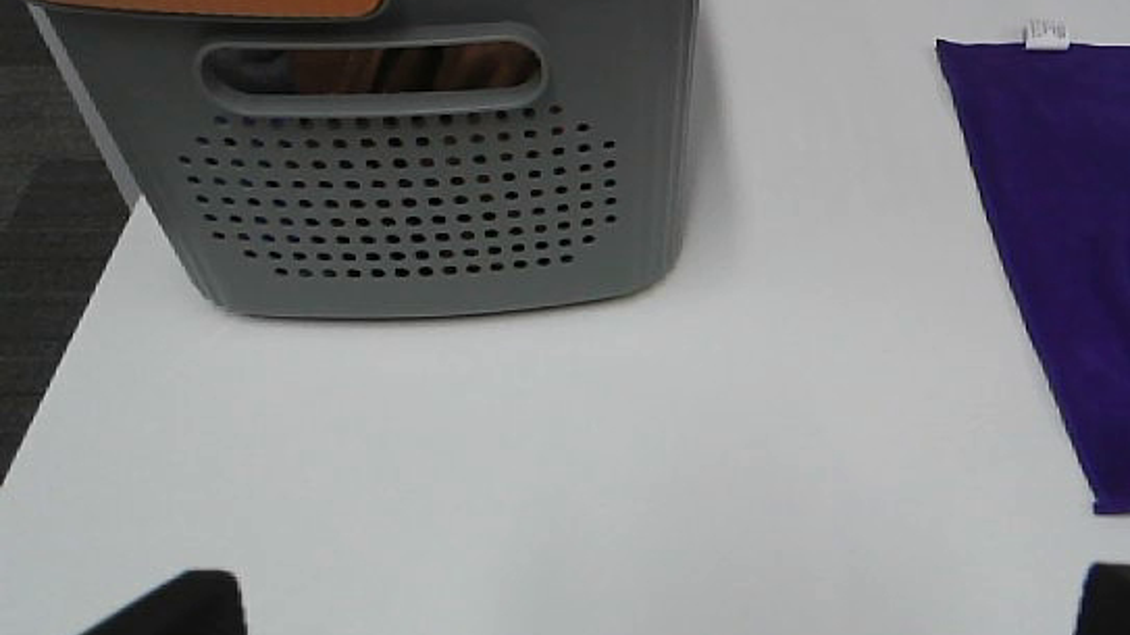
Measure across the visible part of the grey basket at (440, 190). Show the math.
Actual size ≈ 21.8 cm
Edge pixels: (124, 154), (686, 100)
Apparent size = √((686 − 124)² + (154 − 100)²) = 565 px
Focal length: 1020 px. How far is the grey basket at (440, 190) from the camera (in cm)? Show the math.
Depth = focal length × actual size ÷ apparent size = 1020 × 21.8 ÷ 565 = 39.4 cm
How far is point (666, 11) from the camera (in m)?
0.37
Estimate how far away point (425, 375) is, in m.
0.46
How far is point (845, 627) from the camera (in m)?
0.39
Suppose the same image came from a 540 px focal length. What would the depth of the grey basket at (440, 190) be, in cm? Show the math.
Depth = focal length × actual size ÷ apparent size = 540 × 21.8 ÷ 565 = 20.8 cm
